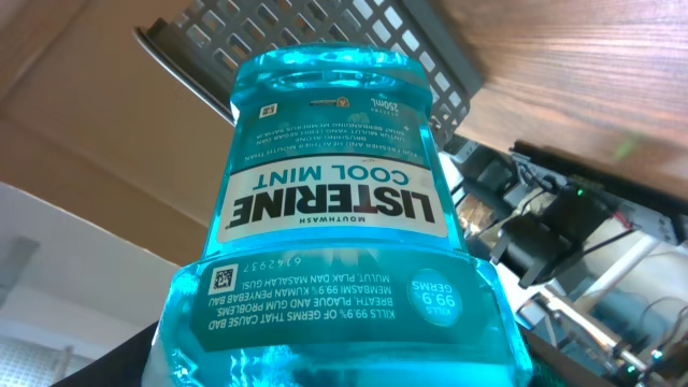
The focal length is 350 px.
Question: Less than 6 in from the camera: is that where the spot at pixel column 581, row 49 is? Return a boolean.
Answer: False

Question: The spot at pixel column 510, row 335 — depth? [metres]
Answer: 0.067

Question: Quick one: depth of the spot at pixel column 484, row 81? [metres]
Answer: 0.498

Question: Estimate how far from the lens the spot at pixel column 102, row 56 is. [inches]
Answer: 27.5

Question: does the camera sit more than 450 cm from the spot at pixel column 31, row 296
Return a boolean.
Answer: False

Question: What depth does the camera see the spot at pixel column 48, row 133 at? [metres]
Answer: 0.722

